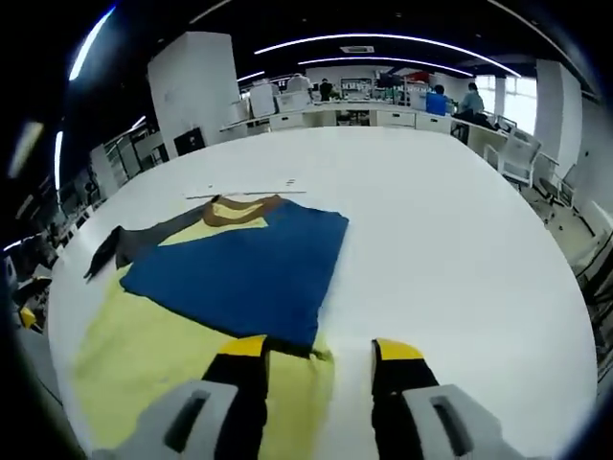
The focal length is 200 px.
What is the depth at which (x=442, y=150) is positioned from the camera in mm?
452

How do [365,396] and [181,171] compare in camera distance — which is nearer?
[365,396]

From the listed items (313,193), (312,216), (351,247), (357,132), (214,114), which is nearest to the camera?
(351,247)

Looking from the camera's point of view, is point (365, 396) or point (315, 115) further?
point (315, 115)

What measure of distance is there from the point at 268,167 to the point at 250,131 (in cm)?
260.3

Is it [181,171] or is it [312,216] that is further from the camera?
[181,171]

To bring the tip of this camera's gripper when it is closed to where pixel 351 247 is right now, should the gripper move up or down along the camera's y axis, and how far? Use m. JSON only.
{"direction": "up", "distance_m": 0.052}

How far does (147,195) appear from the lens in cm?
51.3

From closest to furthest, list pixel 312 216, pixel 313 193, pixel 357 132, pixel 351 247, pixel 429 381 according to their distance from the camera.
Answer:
pixel 429 381 → pixel 351 247 → pixel 312 216 → pixel 313 193 → pixel 357 132

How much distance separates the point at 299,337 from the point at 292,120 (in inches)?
85.03

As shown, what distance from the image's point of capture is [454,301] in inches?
5.55

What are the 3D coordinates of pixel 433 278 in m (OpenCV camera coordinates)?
(0.109, 0.032, 0.163)

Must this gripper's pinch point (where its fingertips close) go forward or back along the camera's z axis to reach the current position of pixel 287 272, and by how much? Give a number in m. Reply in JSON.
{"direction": "forward", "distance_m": 0.052}

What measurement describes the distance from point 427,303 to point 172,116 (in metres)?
3.081

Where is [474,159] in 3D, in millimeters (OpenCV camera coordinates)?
(458, -246, 412)

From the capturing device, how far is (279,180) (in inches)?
14.23

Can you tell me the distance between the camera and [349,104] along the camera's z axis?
2.041m

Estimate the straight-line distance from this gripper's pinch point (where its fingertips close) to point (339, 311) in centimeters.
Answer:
2.7

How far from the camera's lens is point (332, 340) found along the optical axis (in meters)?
0.136

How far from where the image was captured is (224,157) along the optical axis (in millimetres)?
609

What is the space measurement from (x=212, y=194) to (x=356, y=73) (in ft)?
20.379

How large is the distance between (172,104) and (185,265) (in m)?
2.910

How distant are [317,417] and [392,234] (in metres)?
0.191

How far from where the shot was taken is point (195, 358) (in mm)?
126

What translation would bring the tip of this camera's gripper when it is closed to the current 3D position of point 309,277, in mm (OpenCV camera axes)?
(-17, -27, 44)

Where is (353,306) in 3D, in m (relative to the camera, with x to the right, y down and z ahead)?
(0.030, 0.050, 0.156)

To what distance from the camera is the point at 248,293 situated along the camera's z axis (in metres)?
0.168
